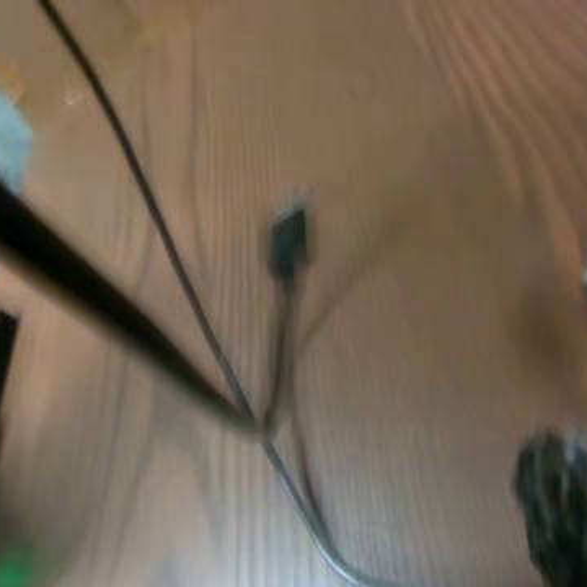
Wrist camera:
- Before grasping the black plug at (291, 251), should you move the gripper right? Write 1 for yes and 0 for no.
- 1
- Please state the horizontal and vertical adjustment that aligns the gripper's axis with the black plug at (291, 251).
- right: 3.2 cm, then down: 4.2 cm
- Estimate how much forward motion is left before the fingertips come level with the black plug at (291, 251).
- 23.5 cm
